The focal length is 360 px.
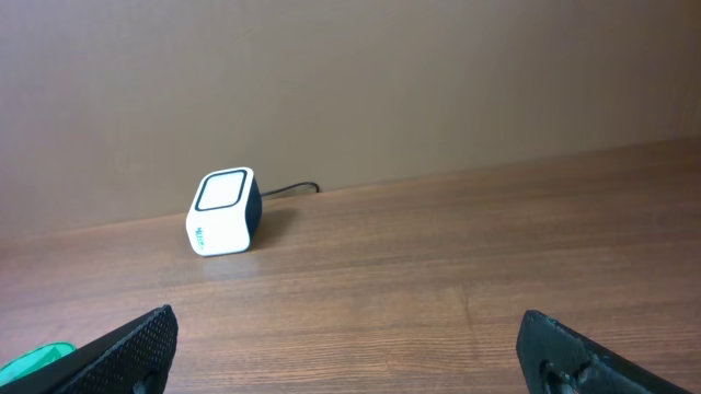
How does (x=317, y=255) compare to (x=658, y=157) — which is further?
(x=658, y=157)

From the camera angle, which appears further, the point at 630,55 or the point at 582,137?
the point at 582,137

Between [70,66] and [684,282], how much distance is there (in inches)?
33.15

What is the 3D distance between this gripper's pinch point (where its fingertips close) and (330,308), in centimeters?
28.8

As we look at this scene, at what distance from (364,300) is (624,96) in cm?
51.0

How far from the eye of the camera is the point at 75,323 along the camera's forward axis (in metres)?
0.433

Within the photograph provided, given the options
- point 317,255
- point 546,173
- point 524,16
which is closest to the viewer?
point 317,255

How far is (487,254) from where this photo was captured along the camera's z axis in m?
0.397

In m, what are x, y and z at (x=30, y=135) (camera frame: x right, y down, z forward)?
(-0.571, -0.109, 0.633)

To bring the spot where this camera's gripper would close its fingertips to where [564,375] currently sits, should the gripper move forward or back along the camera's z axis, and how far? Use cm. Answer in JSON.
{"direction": "back", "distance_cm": 2.0}

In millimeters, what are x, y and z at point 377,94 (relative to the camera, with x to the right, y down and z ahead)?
(47, -160, 562)

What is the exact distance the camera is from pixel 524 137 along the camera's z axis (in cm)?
57.6

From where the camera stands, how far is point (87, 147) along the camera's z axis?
0.637m

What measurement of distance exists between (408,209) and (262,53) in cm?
32.7

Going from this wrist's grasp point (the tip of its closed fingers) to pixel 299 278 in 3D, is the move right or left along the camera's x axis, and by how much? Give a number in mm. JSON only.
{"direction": "left", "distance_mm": 57}

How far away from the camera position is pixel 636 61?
513 mm

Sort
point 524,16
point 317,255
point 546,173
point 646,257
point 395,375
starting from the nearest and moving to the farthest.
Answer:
point 395,375 → point 646,257 → point 317,255 → point 524,16 → point 546,173

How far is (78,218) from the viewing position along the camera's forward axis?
0.710 meters

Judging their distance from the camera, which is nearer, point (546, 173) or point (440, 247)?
point (440, 247)

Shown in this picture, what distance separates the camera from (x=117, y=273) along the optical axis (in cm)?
52.4

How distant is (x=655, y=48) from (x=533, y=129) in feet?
0.613

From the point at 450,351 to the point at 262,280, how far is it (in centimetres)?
23.8

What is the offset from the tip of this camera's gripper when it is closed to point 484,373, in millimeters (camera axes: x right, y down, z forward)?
(105, 102, 175)

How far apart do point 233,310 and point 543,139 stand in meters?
0.529

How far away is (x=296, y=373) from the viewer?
12.02 inches

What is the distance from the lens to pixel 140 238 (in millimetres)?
619

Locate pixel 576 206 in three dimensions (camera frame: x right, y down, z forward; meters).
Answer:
(0.291, 0.014, 0.447)
